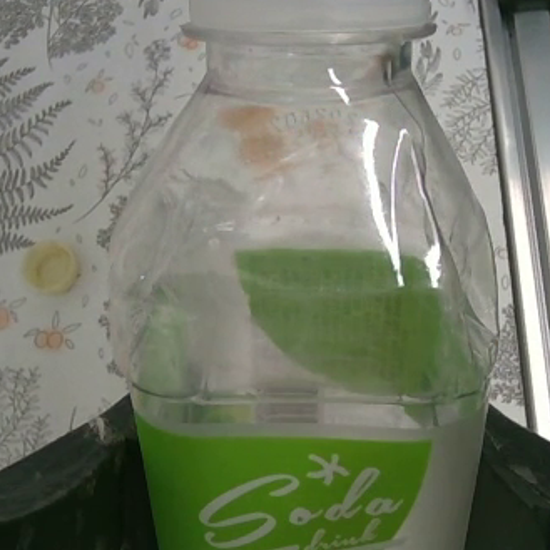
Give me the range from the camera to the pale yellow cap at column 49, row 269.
Around 380 millimeters.

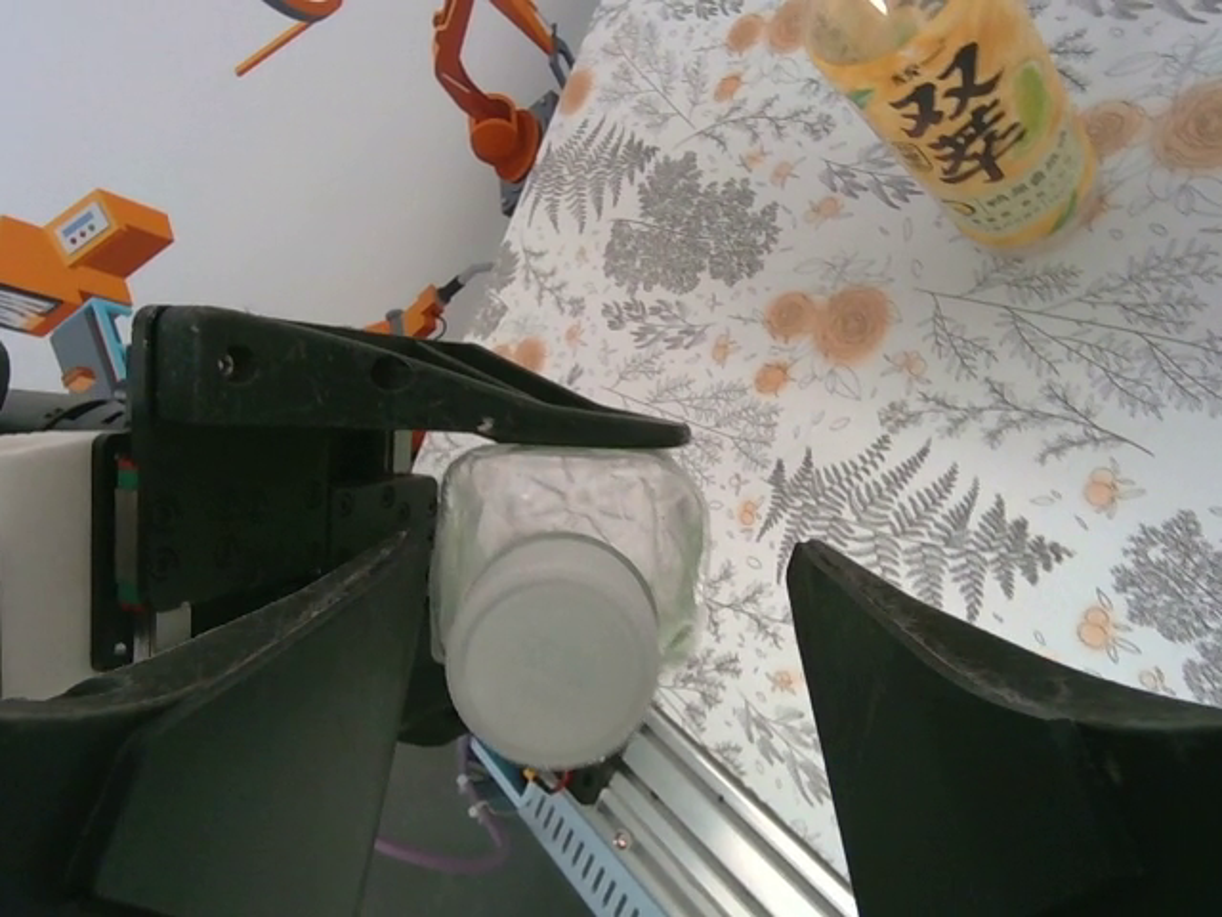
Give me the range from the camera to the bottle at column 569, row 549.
Around 115 millimeters.

